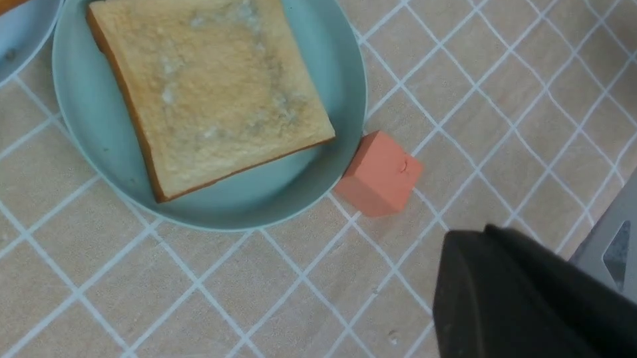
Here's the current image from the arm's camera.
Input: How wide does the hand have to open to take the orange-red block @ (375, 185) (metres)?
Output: 0.039 metres
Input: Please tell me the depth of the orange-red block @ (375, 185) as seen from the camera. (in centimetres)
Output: 34.0 centimetres
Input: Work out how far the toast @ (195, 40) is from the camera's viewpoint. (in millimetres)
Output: 343 millimetres
